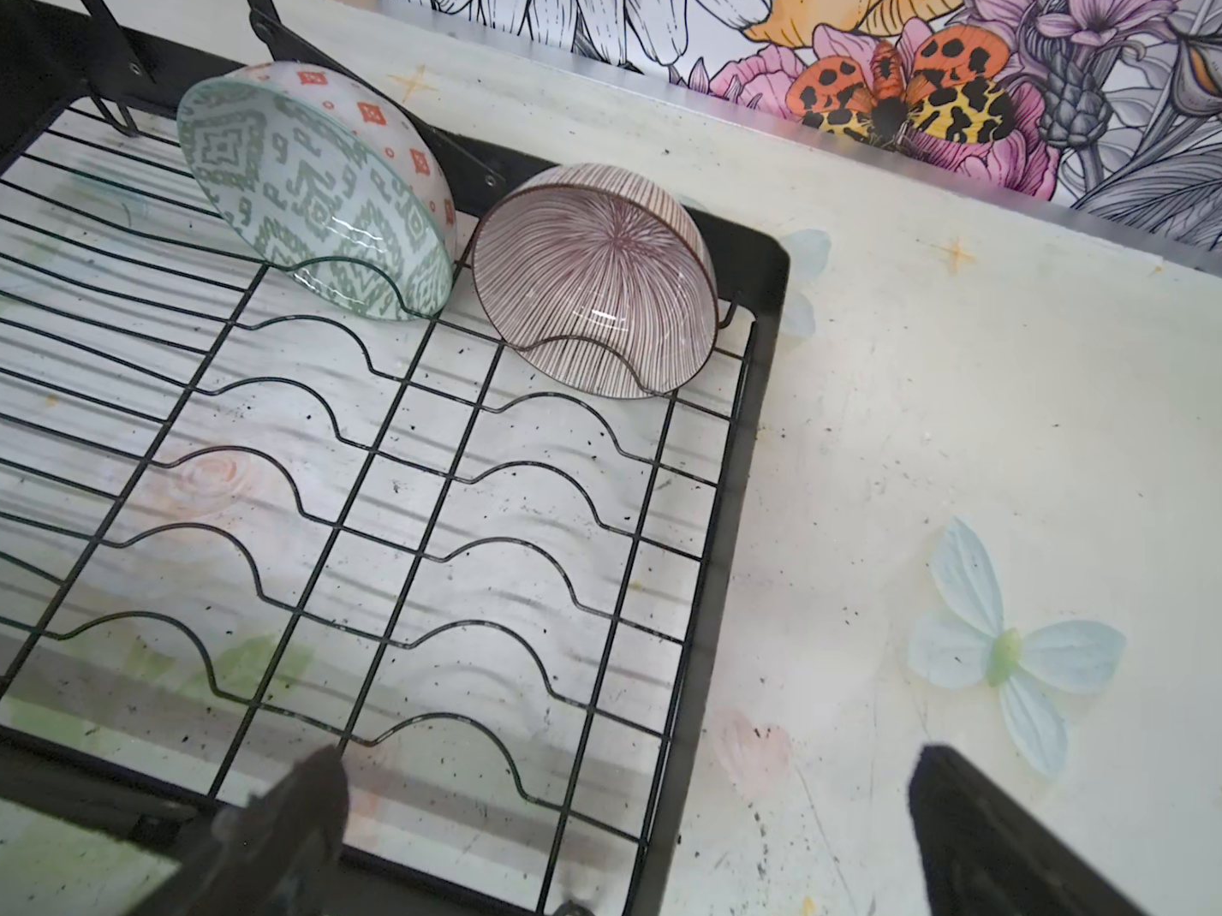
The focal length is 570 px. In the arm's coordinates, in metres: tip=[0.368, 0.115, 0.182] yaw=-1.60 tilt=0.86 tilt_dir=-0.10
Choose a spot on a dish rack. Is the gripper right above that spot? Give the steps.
Dish rack: at (223, 526)
Going straight down, the gripper lands at: (591, 736)
Offset right in the picture ≈ -0.170 m
Offset up in the picture ≈ 0.083 m
Picture right, in the arm's axes = (cos(yaw), sin(yaw)) = (cos(-1.60), sin(-1.60)) = (-0.029, -1.000)
Picture up, in the arm's axes = (-sin(yaw), cos(yaw)) = (1.000, -0.029)
Move = offset right × picture right + offset up × picture up = -0.170 × (-0.029, -1.000) + 0.083 × (1.000, -0.029) = (0.088, 0.168) m
Target = tip + move = (0.368, 0.115) + (0.088, 0.168) = (0.456, 0.283) m
Distance to move = √(0.088² + 0.168²) = 0.190 m
Lined up (within 0.02 m)? 0.190 ≥ 0.02, so no
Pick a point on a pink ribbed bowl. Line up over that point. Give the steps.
Pink ribbed bowl: at (593, 276)
Going straight down, the gripper lands at: (591, 736)
Offset right in the picture ≈ -0.005 m
Offset up in the picture ≈ 0.204 m
Picture right, in the arm's axes = (cos(yaw), sin(yaw)) = (cos(-1.60), sin(-1.60)) = (-0.029, -1.000)
Picture up, in the arm's axes = (-sin(yaw), cos(yaw)) = (1.000, -0.029)
Move = offset right × picture right + offset up × picture up = -0.005 × (-0.029, -1.000) + 0.204 × (1.000, -0.029) = (0.204, -0.001) m
Target = tip + move = (0.368, 0.115) + (0.204, -0.001) = (0.572, 0.114) m
Distance to move = √(0.204² + (-0.001)²) = 0.204 m
Lined up before the move (within 0.02 m)? 0.204 ≥ 0.02, so no
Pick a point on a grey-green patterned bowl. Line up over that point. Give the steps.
Grey-green patterned bowl: at (314, 166)
Going straight down, the gripper lands at: (591, 736)
Offset right in the picture ≈ -0.144 m
Offset up in the picture ≈ 0.242 m
Picture right, in the arm's axes = (cos(yaw), sin(yaw)) = (cos(-1.60), sin(-1.60)) = (-0.029, -1.000)
Picture up, in the arm's axes = (-sin(yaw), cos(yaw)) = (1.000, -0.029)
Move = offset right × picture right + offset up × picture up = -0.144 × (-0.029, -1.000) + 0.242 × (1.000, -0.029) = (0.246, 0.137) m
Target = tip + move = (0.368, 0.115) + (0.246, 0.137) = (0.614, 0.252) m
Distance to move = √(0.246² + 0.137²) = 0.282 m
Lined up before the move (within 0.02 m)? 0.282 ≥ 0.02, so no
